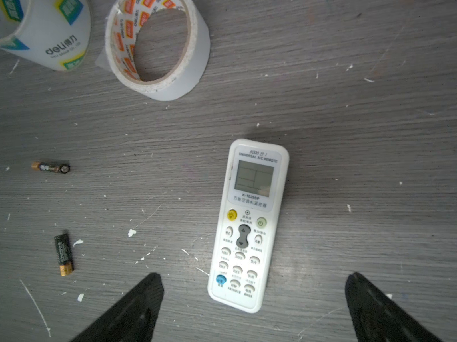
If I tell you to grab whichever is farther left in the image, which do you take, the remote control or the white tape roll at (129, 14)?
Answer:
The white tape roll
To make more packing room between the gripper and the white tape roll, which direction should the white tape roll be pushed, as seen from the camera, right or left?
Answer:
Left
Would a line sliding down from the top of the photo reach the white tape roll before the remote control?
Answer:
Yes
